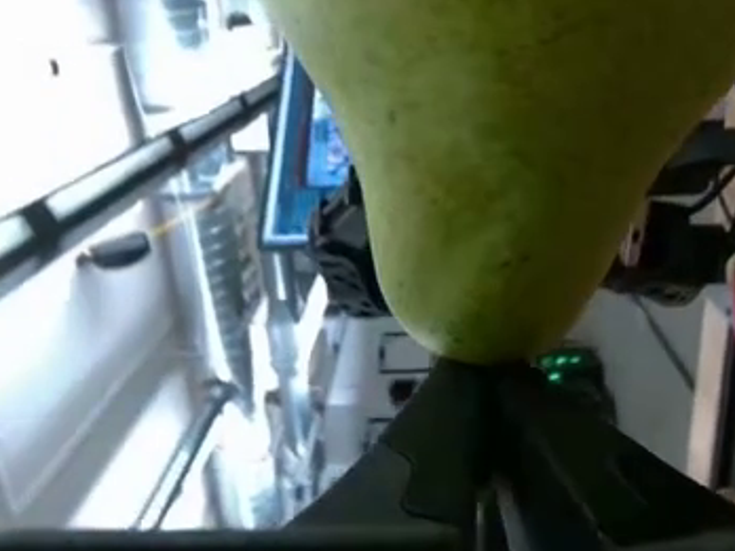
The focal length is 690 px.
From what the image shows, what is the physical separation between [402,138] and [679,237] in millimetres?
562

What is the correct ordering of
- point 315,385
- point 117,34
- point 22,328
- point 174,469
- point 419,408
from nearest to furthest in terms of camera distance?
point 419,408
point 22,328
point 117,34
point 174,469
point 315,385

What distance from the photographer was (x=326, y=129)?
4.596 feet

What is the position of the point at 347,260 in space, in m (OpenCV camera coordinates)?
(-0.015, -0.013, 0.575)

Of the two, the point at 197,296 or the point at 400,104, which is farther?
the point at 197,296

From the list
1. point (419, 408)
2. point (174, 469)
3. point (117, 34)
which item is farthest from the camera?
point (174, 469)

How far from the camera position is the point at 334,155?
1.395m

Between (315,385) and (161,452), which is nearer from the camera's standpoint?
(161,452)

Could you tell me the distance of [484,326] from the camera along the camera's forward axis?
0.314 ft

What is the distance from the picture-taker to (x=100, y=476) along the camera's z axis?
3940 mm

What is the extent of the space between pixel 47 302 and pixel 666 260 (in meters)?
3.428

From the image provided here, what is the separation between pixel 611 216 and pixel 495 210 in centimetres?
1.7

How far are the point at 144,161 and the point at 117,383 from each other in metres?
1.349

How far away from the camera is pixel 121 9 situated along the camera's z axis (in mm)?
3710

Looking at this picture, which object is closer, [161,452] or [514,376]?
[514,376]

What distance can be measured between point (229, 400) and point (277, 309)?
76.9cm

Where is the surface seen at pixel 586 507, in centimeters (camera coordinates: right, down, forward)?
(2.0, 2.1, 6.1)

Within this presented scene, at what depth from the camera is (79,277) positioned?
371.0cm

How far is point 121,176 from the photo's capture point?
11.138 feet

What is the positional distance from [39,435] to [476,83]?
3.821 meters

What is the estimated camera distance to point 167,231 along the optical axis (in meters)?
4.416

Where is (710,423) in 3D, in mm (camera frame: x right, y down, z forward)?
(387, 167, 737)

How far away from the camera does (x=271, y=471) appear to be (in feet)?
17.459
